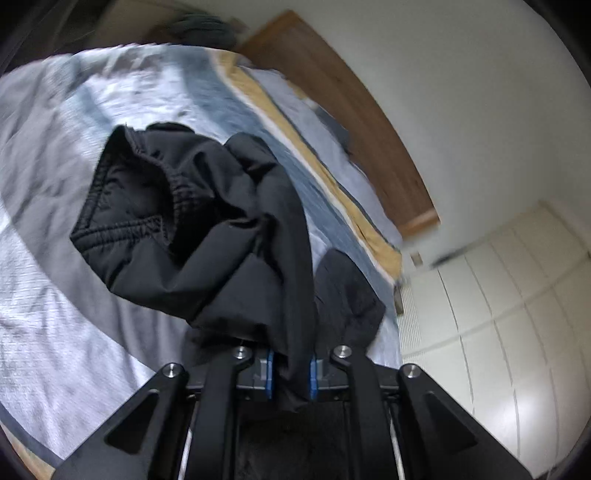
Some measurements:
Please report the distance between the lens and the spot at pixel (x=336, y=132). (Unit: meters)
approx. 1.22 m

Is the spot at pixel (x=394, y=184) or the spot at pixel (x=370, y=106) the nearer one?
the spot at pixel (x=370, y=106)

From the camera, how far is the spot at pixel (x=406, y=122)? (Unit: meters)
approx. 1.18 m

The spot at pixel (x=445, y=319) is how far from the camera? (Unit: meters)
approx. 1.46 m

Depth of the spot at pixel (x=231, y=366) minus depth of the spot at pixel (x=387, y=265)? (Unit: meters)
approx. -1.27 m

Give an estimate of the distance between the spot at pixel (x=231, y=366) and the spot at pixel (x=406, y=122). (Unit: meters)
approx. 1.60 m

